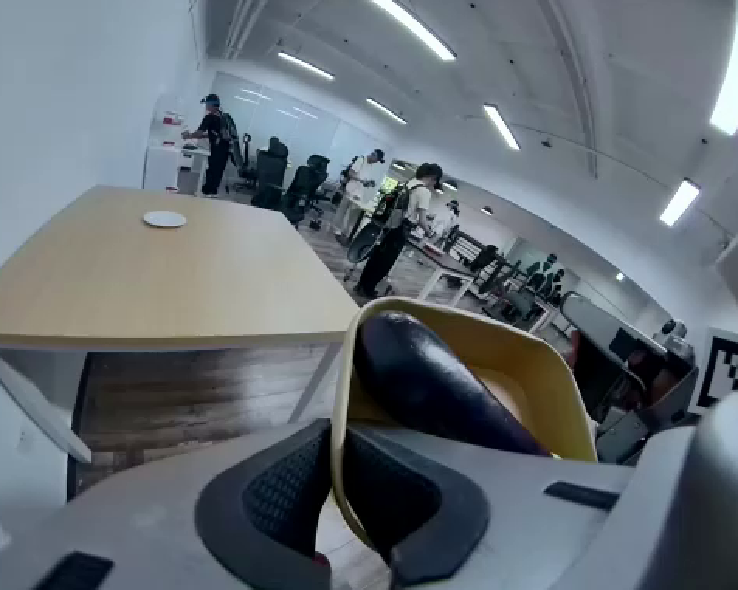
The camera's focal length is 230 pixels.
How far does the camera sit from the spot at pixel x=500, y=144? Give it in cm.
413.8
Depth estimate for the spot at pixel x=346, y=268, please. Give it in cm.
299.0
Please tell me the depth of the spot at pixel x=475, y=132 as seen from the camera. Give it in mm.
4386
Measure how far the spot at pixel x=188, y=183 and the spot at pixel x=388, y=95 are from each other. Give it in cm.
492.4
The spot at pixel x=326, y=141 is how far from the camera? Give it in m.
5.085
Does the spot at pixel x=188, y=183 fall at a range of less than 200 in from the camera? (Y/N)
Y.
